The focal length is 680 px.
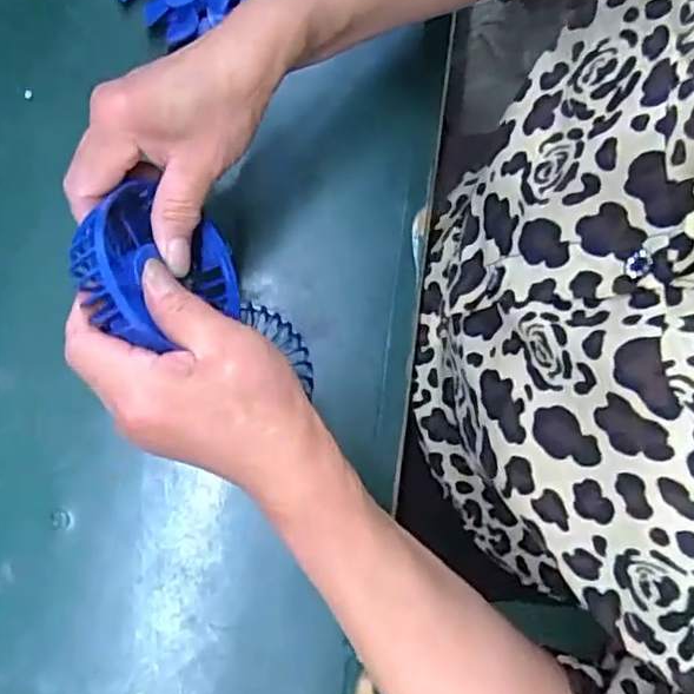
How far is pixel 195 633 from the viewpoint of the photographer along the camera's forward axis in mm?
410

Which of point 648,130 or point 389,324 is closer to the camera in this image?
point 648,130

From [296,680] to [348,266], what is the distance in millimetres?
248

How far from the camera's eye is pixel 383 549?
32.3 cm

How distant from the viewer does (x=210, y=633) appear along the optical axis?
1.350ft

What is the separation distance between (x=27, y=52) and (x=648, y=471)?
44.4cm

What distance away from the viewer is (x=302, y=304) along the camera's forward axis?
0.442 m

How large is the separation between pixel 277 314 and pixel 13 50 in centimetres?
26.3

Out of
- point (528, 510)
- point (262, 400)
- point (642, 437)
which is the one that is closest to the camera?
point (642, 437)

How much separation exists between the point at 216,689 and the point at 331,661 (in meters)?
0.067

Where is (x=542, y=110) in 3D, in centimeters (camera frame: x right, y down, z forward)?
(9.2, -11.4, 32.1)

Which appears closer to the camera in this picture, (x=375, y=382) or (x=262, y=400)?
(x=262, y=400)

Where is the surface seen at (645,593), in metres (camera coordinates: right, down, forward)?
(0.111, 0.090, 0.289)

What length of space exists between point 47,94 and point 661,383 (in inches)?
16.29

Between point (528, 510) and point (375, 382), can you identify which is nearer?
point (528, 510)

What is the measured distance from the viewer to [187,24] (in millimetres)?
430

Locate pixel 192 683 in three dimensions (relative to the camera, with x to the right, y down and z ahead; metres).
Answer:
(-0.089, 0.185, 0.408)

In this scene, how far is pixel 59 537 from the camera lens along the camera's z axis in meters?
0.408

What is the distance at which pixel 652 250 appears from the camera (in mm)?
282

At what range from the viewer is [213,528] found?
41.9cm

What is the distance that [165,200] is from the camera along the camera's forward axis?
316 mm

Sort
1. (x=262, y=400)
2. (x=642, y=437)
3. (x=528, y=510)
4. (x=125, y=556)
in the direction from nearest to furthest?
(x=642, y=437), (x=262, y=400), (x=528, y=510), (x=125, y=556)

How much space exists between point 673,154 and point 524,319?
0.088m
